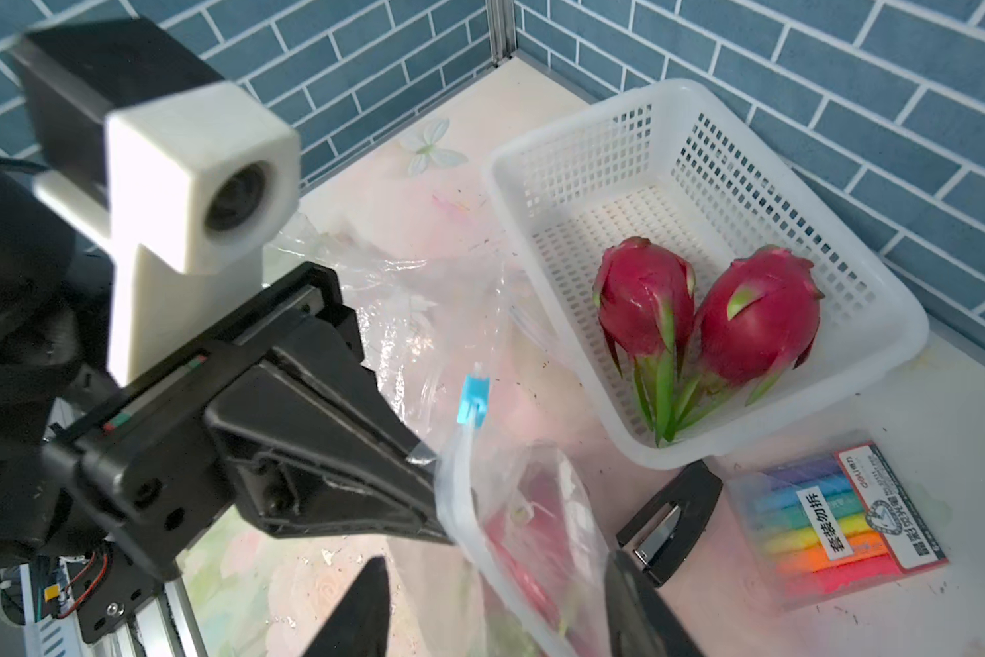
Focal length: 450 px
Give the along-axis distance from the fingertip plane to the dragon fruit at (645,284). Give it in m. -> 0.310 m
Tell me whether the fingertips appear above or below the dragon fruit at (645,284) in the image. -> below
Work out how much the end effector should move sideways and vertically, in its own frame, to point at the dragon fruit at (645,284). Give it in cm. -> 14.0 cm right; 6.6 cm down
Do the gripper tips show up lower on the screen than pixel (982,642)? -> no
